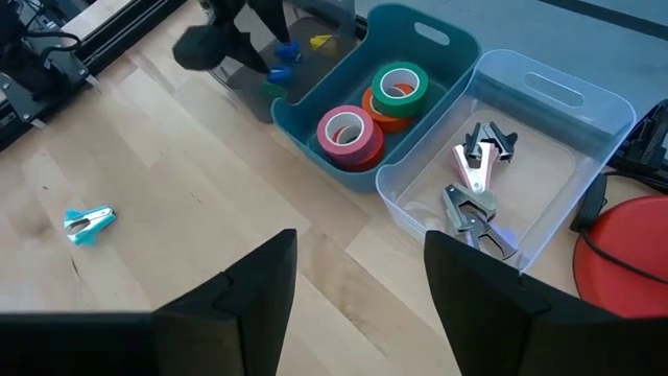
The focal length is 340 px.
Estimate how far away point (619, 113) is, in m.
0.29
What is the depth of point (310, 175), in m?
0.41
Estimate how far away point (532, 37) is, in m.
1.38
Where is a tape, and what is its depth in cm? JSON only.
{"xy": [395, 104], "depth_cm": 36.7}
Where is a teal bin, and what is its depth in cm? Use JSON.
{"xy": [409, 37], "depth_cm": 40.3}
